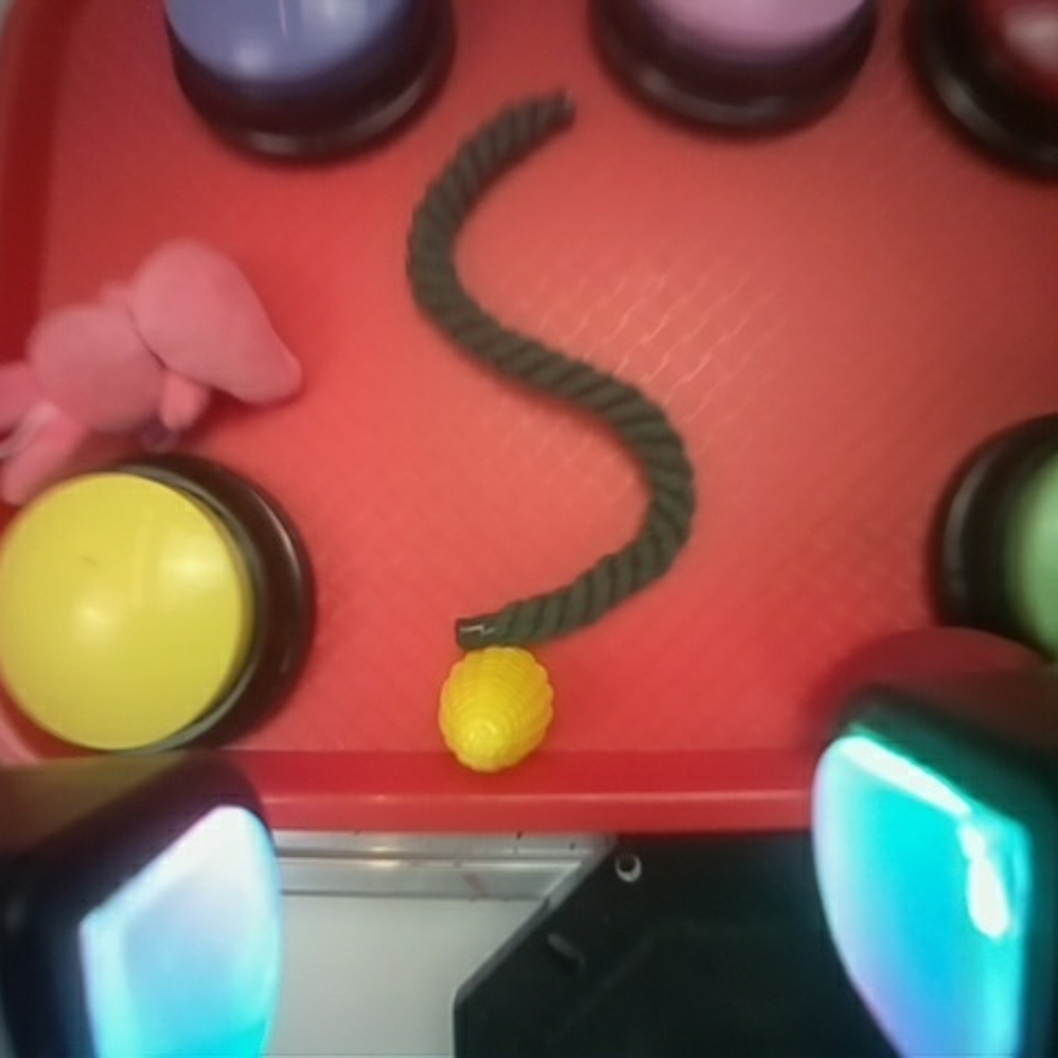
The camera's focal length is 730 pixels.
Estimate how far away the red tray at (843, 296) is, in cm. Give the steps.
Real size ≈ 21.0 cm
Edges: (624, 95), (624, 829)
Apparent size = 829 - 95 = 734 px
Depth = focal length × real size / apparent size = 730 × 21.0 / 734 = 20.9 cm
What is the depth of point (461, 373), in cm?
20.8
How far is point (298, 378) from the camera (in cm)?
20.2
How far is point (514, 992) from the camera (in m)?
0.190
